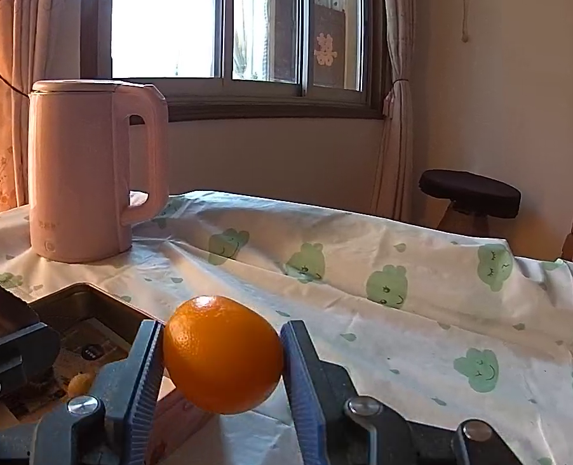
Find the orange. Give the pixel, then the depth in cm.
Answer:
(222, 354), 10.2 cm

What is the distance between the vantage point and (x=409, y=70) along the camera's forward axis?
2.181 metres

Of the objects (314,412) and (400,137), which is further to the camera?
(400,137)

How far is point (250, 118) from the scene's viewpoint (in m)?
1.534

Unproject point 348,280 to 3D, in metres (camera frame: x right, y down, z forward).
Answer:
(0.066, 0.050, 0.409)

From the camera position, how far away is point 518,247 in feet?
7.193

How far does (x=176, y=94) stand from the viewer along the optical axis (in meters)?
1.323

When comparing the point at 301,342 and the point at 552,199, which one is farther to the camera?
the point at 552,199

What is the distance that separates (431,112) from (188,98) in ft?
5.688

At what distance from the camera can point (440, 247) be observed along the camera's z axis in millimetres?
406

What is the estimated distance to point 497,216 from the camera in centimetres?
182.8

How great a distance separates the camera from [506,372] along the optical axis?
11.49 inches

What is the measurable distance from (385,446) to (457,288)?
34.6 centimetres

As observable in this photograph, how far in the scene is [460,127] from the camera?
229.4cm

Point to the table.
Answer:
(405, 351)

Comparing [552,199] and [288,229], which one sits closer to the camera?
[288,229]

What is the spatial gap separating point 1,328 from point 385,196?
2390 millimetres

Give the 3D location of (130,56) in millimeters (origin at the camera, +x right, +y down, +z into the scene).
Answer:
(-520, -618, 1173)

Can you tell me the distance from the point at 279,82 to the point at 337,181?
25.20 inches
